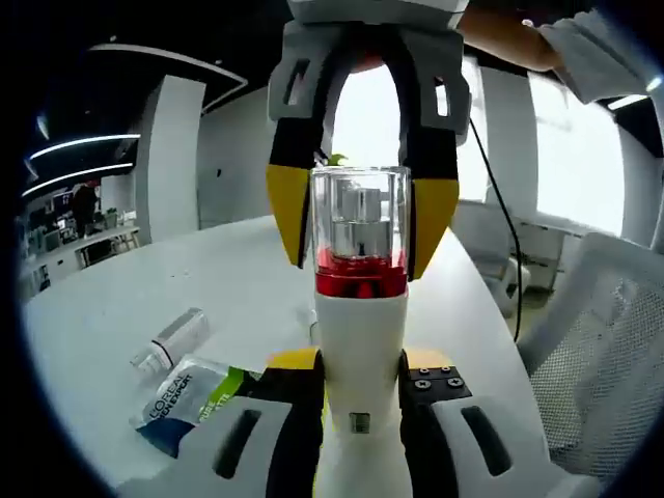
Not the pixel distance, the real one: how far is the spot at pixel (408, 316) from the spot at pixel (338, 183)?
24.2 cm
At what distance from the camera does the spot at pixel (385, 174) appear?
7.3 cm
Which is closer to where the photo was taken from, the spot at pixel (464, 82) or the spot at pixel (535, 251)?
the spot at pixel (464, 82)
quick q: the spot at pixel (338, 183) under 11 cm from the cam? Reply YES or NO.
YES
